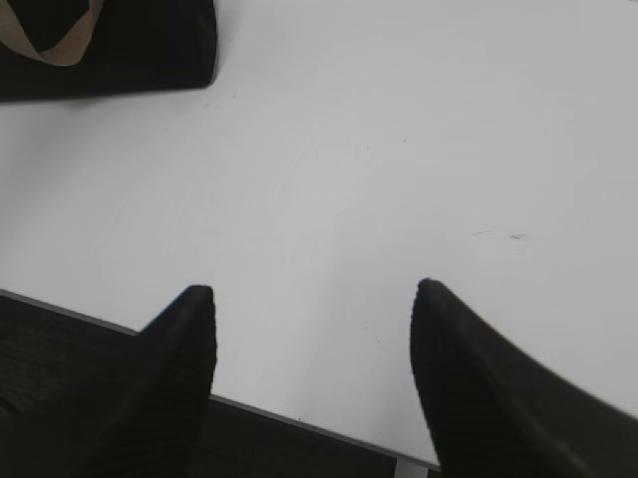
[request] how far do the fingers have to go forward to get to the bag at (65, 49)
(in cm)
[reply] 32.9
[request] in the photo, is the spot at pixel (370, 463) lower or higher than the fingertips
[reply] lower
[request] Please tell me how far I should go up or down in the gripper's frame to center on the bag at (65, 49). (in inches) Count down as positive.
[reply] -1.4
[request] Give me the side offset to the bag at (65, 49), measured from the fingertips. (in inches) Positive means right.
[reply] -7.8
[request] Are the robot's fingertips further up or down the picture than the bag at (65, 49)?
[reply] down
